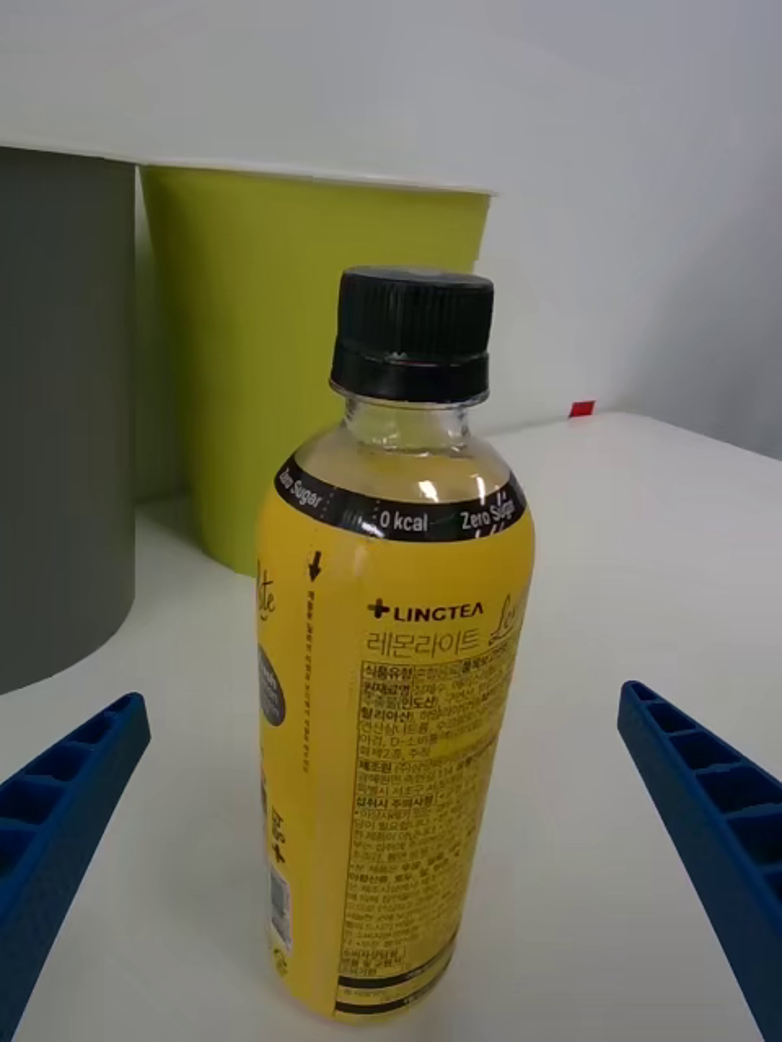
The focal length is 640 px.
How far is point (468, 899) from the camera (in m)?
0.225
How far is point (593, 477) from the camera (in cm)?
60.4
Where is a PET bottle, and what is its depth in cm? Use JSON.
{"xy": [396, 684], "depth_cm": 12.7}
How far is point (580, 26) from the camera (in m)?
0.560
